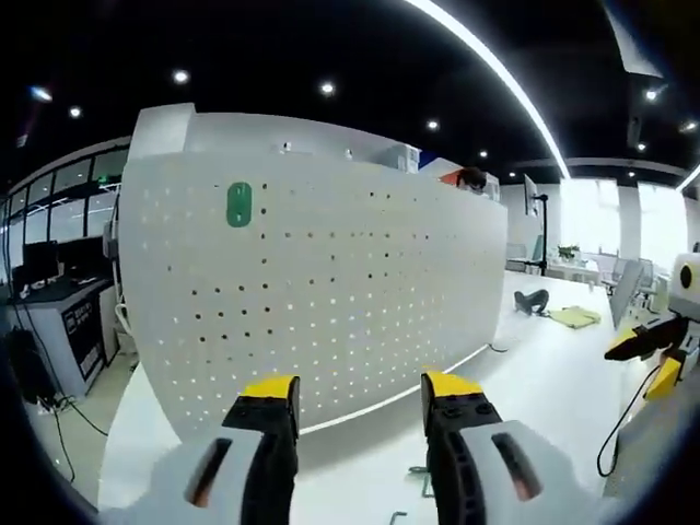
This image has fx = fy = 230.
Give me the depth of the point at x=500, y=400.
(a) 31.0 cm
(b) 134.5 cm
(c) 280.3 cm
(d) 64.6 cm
(a)
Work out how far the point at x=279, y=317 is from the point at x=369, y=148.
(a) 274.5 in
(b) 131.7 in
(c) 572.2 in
(b)
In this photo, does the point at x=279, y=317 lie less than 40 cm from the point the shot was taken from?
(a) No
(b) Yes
(b)
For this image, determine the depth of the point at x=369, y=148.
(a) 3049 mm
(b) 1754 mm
(a)
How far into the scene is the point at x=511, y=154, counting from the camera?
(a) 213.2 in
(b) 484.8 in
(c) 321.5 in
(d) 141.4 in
(d)
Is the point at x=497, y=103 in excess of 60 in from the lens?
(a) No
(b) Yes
(b)
